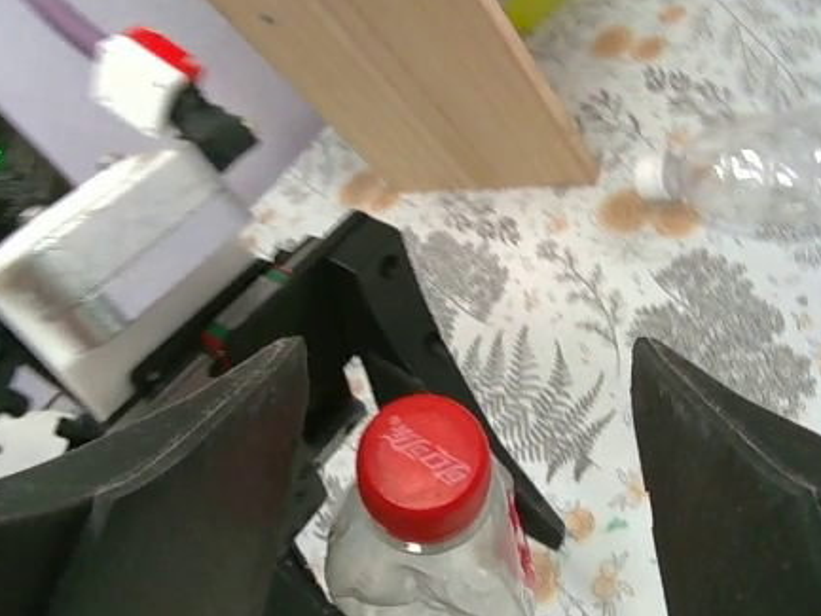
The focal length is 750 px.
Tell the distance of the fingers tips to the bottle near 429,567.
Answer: 63 mm.
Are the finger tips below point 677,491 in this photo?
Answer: No.
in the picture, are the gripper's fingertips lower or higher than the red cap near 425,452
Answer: Higher.
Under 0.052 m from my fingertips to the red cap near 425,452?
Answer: Yes.
